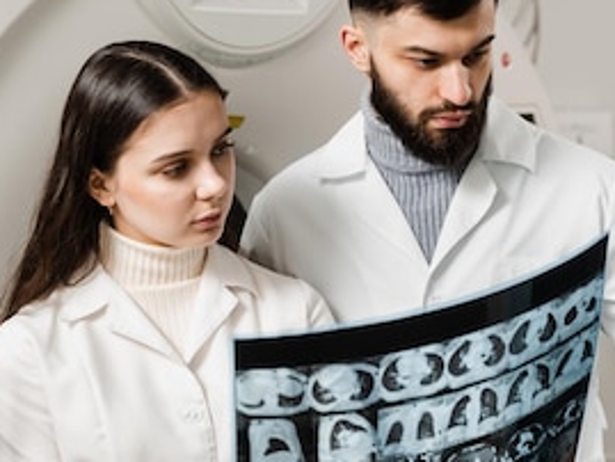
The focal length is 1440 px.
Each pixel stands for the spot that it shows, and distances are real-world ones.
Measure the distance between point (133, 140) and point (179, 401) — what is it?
0.24 metres

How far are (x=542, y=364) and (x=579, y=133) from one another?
2850 millimetres

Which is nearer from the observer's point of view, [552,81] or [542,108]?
[542,108]

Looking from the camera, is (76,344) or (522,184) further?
(522,184)

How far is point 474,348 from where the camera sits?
3.80ft

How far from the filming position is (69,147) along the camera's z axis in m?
1.36

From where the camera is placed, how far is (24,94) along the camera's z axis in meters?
1.72

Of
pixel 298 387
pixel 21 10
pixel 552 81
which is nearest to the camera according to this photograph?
pixel 298 387

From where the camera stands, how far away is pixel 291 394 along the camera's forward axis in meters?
1.13

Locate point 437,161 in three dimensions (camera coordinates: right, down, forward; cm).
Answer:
(14, -7, 150)

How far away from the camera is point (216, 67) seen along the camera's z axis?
1.89 metres

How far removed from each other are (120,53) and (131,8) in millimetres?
457

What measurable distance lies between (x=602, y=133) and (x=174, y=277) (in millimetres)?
2813

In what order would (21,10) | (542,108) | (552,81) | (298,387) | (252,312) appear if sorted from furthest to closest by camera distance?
1. (552,81)
2. (542,108)
3. (21,10)
4. (252,312)
5. (298,387)

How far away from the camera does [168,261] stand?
53.1 inches

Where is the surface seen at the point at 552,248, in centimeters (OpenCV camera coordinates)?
(27, 2, 157)

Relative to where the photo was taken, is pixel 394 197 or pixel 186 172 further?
pixel 394 197

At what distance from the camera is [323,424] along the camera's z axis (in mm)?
1136

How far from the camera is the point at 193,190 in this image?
1294 mm

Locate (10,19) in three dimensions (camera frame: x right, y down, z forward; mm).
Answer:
(-347, -247, 1682)

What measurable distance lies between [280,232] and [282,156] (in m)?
0.39

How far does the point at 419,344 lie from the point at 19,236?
29.1 inches

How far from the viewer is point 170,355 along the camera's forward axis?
1315mm
